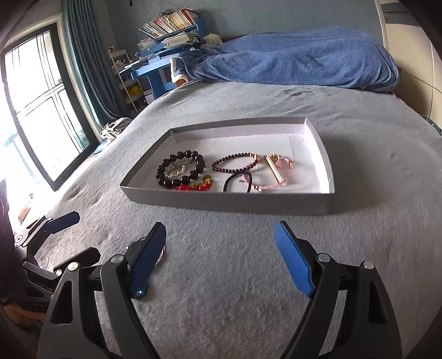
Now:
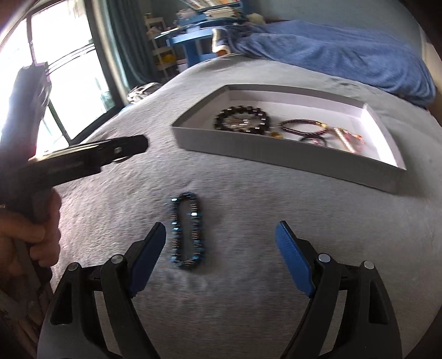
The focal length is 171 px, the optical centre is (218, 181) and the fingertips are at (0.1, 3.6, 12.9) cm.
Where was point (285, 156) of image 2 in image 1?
[205, 204]
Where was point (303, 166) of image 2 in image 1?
[223, 208]
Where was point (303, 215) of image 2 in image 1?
[220, 254]
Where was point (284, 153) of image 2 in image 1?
[203, 202]
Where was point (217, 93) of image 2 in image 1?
[163, 139]
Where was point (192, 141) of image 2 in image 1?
[137, 197]
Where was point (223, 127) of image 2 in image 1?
[163, 177]
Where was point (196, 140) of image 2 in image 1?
[140, 196]
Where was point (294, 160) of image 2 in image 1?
[213, 205]
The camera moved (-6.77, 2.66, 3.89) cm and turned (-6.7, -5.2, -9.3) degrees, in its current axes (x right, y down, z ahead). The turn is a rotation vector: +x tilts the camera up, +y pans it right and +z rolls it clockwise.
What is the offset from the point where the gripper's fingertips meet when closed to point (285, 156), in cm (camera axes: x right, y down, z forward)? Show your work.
Match in image 1: (205, 204)
Lens distortion: too large to triangulate
Estimated depth ≈ 16.3 cm
Right of the camera ≈ 6.8 cm
Down from the camera ≈ -2.5 cm
From the fingertips = (right, down, depth) − fingertips = (6.8, -2.5, 16.3) − (0.1, 3.6, 12.9) = (6.7, -6.1, 3.4) cm
Between the fingers? no
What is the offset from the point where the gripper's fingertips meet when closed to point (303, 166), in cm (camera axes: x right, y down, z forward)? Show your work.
Match in image 1: (223, 208)
Lens distortion: too large to triangulate
Estimated depth ≈ 16.1 cm
Right of the camera ≈ 8.8 cm
Down from the camera ≈ -1.6 cm
From the fingertips = (right, down, depth) − fingertips = (8.8, -1.6, 16.1) − (0.1, 3.6, 12.9) = (8.7, -5.2, 3.2) cm
Between the fingers? no
